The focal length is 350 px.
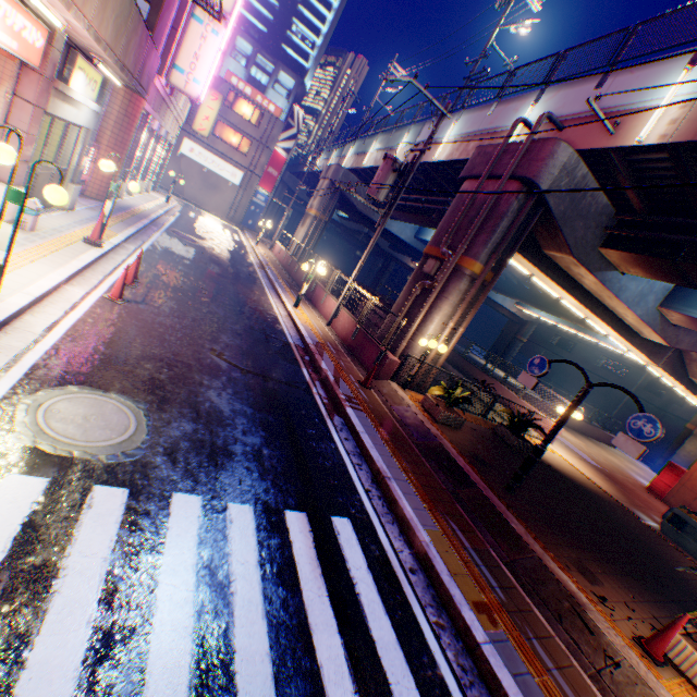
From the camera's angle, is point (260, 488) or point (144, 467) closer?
point (144, 467)

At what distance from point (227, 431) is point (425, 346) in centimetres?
875

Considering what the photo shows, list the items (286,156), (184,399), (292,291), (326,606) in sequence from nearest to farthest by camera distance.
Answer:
(326,606) < (184,399) < (292,291) < (286,156)

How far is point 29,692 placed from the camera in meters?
2.24

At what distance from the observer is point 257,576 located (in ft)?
12.2

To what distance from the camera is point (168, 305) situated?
29.7 ft

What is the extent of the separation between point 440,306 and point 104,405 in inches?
411

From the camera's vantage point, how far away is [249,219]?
40.7 metres

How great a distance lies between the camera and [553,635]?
4.97 metres

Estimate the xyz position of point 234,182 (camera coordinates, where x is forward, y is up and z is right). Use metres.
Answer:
(37.50, 17.87, -12.25)

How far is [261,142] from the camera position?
120 feet

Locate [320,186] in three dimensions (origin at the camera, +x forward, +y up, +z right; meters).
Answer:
(31.59, 14.66, -2.52)

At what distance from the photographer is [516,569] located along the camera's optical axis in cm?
590

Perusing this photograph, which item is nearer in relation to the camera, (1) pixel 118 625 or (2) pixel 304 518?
(1) pixel 118 625

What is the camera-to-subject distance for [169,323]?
26.6ft

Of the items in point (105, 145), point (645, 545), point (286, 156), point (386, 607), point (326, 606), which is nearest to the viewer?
point (326, 606)

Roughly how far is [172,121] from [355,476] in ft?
84.9

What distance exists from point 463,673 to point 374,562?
1460 millimetres

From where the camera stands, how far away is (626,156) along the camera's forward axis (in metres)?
10.3

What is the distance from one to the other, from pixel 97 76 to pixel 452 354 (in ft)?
70.7

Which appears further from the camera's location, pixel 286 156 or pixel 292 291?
pixel 286 156

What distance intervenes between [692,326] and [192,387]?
20.0 m

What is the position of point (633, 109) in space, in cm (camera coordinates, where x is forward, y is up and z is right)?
(967, 663, 790)
